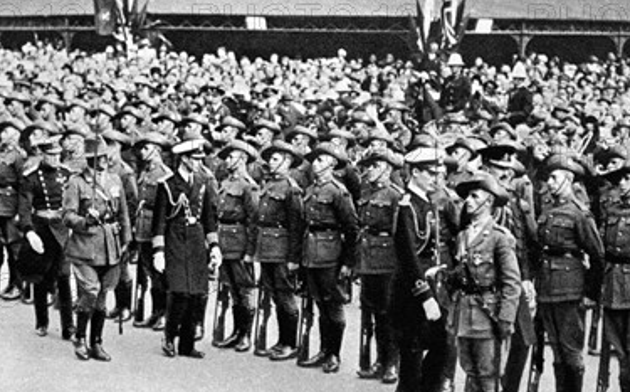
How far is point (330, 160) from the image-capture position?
12.0 metres

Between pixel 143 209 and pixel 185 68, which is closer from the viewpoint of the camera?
pixel 143 209

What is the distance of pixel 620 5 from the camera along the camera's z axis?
114ft

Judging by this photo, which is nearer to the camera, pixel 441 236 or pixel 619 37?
pixel 441 236

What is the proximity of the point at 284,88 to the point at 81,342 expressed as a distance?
10631 millimetres

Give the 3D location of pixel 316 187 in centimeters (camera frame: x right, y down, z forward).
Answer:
(2, -8, 1197)

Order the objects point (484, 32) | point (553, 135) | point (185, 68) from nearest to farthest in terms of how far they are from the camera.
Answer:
point (553, 135) → point (185, 68) → point (484, 32)

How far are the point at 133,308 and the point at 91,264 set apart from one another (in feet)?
9.92

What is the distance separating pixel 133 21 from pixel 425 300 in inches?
777

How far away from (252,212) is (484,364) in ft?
13.2

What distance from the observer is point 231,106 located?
19971mm

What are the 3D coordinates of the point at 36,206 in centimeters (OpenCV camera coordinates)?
(-281, 10, 1338)

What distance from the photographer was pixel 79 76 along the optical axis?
23.9 metres

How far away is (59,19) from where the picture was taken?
33.2 meters

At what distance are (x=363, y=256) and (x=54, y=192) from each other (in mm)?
3601

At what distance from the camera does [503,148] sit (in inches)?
399

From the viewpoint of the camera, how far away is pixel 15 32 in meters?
34.1

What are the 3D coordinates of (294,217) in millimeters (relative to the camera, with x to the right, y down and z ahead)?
(-185, 201, 12148)

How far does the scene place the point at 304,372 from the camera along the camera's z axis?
11.9m

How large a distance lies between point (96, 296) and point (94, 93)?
31.1 ft

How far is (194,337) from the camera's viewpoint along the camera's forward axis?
40.5 feet

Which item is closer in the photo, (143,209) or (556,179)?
(556,179)

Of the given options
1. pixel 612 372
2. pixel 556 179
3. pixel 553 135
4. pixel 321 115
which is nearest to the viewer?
pixel 556 179
